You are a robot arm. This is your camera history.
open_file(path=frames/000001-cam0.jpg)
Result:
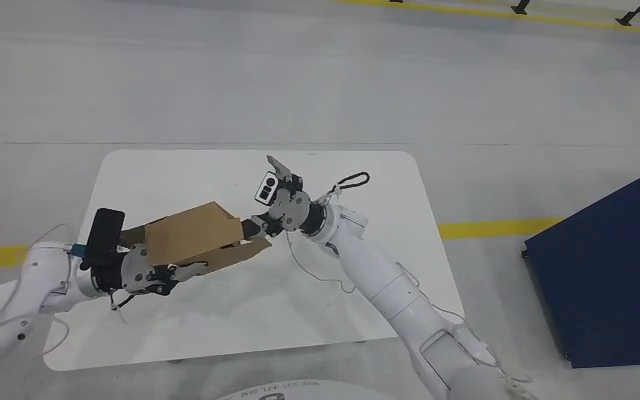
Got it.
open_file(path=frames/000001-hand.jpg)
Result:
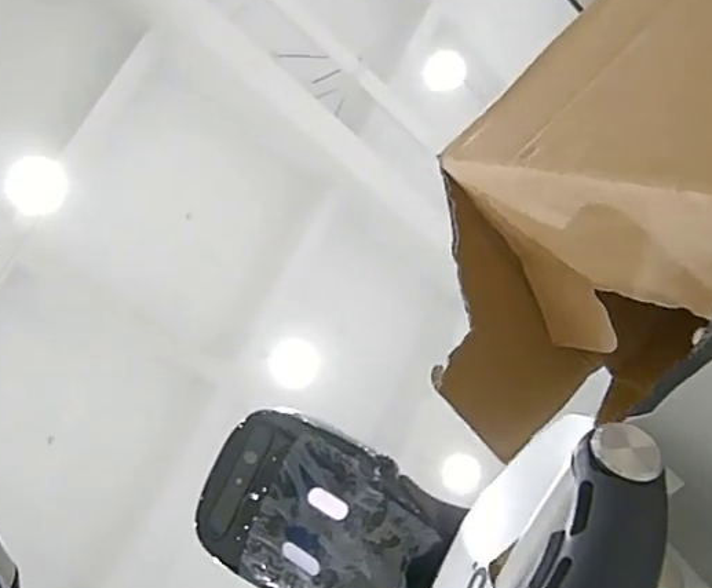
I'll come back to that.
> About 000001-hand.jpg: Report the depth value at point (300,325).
It's roughly 473 centimetres from the lens.
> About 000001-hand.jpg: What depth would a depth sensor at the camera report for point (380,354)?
It's 498 centimetres away.
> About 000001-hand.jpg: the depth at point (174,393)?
It's 448 centimetres away.
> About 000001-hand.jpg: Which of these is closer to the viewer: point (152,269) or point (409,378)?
Point (152,269) sits closer.
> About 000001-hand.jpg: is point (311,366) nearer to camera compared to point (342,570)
No
